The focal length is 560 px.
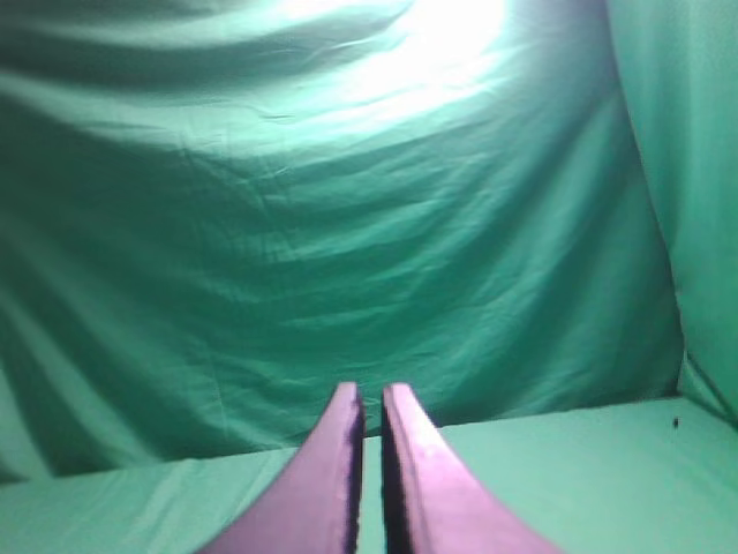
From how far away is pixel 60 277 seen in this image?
0.813 metres

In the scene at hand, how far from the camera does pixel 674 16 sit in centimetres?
54.8

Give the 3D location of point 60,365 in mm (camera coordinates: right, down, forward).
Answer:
(-452, 158, 829)

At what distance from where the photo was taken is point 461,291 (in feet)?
2.387

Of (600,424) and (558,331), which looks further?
(558,331)

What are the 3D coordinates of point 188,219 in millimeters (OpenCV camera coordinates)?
(-248, -50, 768)

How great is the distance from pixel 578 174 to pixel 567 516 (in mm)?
383

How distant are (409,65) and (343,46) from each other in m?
0.089

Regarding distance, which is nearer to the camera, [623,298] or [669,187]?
[669,187]

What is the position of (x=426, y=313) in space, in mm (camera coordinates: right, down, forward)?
(71, 74, 735)

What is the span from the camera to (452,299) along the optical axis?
0.730 meters

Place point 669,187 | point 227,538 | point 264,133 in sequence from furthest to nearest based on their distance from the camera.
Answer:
point 264,133
point 669,187
point 227,538

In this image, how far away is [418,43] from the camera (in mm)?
705

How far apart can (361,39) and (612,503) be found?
22.81 inches

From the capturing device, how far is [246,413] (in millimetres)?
807

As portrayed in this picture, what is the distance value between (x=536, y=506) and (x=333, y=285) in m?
0.356

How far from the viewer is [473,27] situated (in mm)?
690

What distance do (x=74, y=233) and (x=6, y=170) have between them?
13.0 cm

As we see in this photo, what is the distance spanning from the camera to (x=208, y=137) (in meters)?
0.736

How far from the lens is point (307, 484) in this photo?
0.077 meters

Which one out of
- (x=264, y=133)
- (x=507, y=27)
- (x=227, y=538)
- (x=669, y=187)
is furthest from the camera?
(x=264, y=133)

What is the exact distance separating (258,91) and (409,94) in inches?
7.79

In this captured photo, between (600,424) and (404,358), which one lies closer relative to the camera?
(600,424)
